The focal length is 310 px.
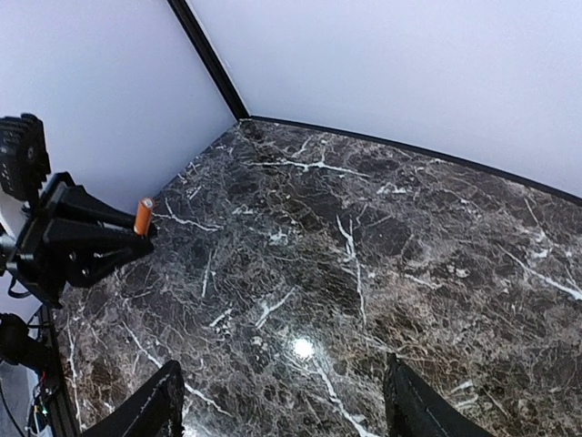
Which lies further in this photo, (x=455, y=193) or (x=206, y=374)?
(x=455, y=193)

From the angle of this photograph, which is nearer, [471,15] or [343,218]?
[471,15]

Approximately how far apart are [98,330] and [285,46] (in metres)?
0.64

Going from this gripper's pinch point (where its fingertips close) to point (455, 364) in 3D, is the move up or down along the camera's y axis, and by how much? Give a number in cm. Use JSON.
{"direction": "down", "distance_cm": 9.2}

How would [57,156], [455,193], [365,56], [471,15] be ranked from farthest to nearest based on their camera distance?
[57,156]
[365,56]
[455,193]
[471,15]

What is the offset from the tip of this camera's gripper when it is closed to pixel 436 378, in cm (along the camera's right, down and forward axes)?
(15.2, 10.4, 16.0)

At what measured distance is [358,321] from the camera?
1.085ft

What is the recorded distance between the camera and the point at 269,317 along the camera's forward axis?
37.9cm

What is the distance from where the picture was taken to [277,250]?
0.45 metres

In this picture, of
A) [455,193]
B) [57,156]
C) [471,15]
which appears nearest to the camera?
[471,15]

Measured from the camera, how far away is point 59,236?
177mm

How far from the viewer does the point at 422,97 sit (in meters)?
0.42

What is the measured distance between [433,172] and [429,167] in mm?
14

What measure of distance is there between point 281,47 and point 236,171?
269mm

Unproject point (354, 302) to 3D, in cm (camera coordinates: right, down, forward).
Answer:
(8.4, 9.7, 34.8)

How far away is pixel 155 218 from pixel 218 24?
47.0 centimetres

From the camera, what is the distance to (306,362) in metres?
0.32

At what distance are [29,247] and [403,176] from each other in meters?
0.46

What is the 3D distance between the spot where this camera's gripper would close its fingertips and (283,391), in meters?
0.26

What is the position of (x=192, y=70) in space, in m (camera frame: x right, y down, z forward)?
(-0.235, -0.387, 0.727)

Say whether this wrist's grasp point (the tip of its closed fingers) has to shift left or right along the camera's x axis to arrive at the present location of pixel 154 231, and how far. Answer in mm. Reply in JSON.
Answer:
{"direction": "left", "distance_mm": 95}

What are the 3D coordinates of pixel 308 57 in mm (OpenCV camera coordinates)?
(49, -299, 524)

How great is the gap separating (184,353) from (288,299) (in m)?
0.17

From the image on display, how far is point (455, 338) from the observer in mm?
272

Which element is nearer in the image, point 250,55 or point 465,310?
point 465,310

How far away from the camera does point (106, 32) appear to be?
1.783ft

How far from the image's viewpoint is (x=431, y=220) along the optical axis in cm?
37.6
